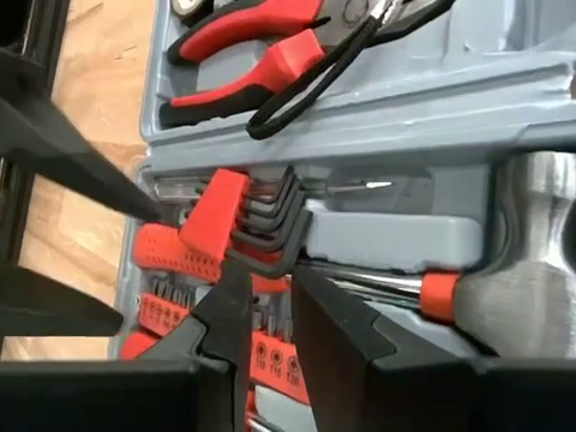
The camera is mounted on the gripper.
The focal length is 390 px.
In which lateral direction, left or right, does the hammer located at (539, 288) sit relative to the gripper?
Right

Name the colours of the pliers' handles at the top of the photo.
Red and black

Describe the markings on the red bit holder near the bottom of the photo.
It has small dark symbols with numbers printed beneath them.

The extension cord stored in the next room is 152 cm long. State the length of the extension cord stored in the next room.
The extension cord is 152 cm long.

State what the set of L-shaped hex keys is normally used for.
Turning hex socket screws and bolts

